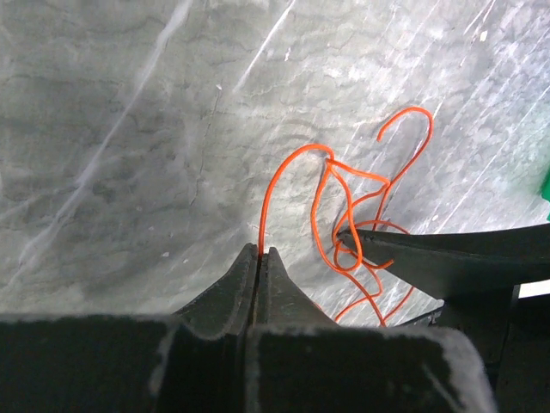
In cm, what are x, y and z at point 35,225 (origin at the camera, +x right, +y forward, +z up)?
(-7.2, 11.1, -0.6)

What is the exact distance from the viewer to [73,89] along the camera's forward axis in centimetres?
9.9

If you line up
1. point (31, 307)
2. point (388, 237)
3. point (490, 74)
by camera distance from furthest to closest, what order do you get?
point (490, 74) → point (388, 237) → point (31, 307)

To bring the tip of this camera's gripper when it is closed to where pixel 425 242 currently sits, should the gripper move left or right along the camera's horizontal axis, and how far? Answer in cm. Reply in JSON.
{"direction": "right", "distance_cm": 8.3}

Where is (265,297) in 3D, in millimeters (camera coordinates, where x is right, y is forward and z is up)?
(-2, 91, -22)

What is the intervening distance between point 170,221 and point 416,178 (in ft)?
0.565

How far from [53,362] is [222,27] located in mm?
109

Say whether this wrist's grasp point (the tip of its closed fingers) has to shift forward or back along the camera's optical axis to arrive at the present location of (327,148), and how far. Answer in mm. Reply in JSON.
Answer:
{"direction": "forward", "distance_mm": 24}

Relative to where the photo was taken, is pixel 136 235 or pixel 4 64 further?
pixel 136 235

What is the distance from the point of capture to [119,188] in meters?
0.122

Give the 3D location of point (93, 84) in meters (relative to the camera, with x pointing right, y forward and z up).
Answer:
(-0.050, 0.102, 0.033)

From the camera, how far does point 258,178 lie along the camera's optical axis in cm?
15.8

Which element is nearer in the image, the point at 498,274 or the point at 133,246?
the point at 133,246

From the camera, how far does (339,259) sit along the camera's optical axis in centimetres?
24.0

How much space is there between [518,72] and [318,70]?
199 millimetres

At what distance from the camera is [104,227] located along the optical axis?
126 mm

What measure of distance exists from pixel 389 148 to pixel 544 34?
0.523ft

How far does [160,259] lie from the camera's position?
0.148 meters

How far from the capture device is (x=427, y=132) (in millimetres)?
225

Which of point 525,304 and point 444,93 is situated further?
point 444,93

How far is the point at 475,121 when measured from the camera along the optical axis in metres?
0.259

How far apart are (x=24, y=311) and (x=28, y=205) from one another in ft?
0.135

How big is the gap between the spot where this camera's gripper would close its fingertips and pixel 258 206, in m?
0.026

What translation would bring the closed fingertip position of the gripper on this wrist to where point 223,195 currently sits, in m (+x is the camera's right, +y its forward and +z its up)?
(-0.016, 0.002, 0.023)

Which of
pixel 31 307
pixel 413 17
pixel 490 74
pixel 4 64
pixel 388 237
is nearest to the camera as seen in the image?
pixel 4 64

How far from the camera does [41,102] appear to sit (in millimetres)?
96

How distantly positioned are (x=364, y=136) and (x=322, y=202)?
40mm
